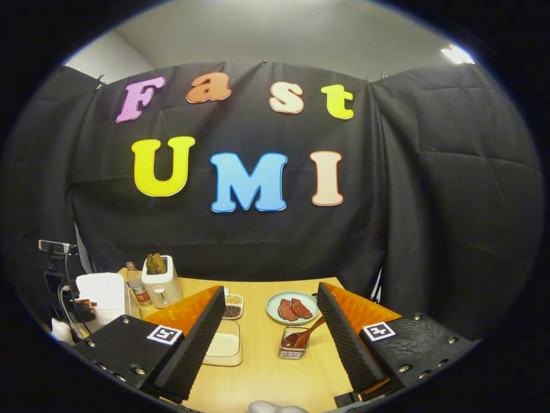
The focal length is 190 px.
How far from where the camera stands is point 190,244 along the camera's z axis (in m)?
0.790

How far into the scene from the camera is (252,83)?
2.464 feet

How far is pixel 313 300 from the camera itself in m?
0.611

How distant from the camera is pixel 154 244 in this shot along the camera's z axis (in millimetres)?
750

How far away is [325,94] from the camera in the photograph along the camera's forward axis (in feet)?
2.751

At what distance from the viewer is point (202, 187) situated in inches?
30.39

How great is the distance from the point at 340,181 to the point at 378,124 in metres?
0.510

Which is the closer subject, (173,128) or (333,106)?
(173,128)

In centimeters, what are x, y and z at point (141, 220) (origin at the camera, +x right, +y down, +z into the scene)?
(-64.2, 7.1, 72.3)

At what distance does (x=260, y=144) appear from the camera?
2.622ft

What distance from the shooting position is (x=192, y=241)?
2.595 feet

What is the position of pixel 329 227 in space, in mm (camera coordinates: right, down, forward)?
(278, 120, 909)

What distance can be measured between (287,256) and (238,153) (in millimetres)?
598

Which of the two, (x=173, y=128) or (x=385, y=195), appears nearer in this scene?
(x=173, y=128)

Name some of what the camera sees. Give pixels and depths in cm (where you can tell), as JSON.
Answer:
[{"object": "cooker", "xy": [101, 293]}, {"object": "stand", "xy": [53, 248]}, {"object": "wooden table", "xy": [268, 374]}, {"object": "small metal chopstick holder", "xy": [292, 348], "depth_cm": 34.5}]

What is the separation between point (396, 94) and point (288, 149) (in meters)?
0.811

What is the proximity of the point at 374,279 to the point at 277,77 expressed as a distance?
1377mm
